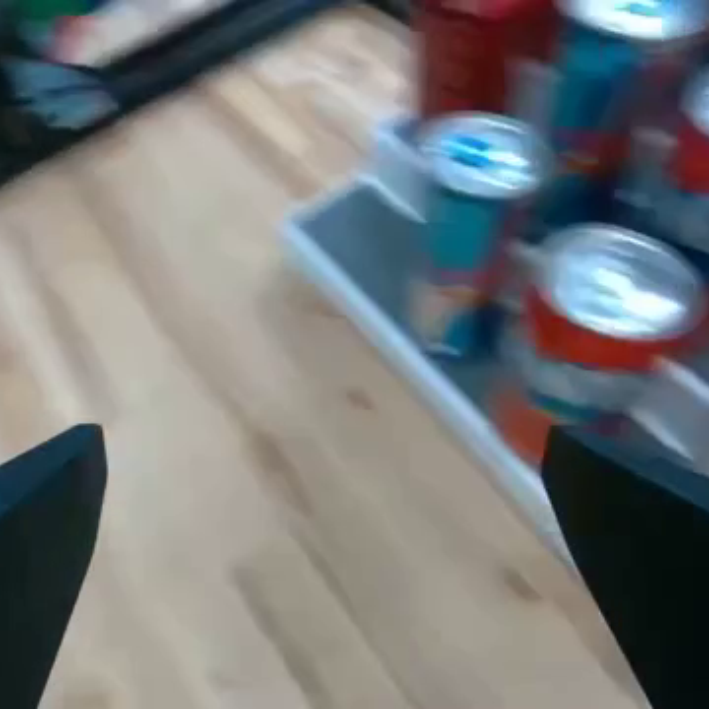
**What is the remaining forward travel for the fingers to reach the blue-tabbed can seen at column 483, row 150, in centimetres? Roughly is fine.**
20

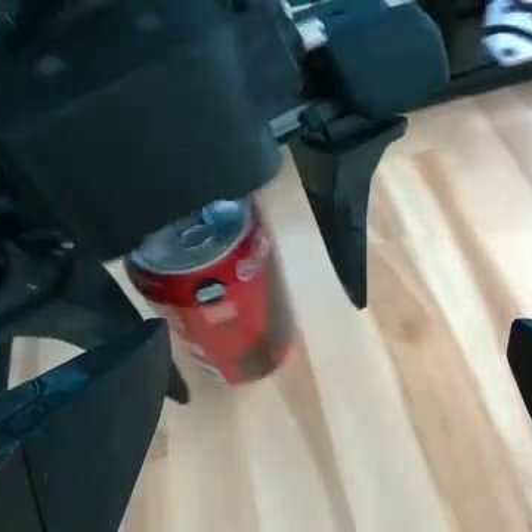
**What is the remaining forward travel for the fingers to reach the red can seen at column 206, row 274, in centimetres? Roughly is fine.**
8

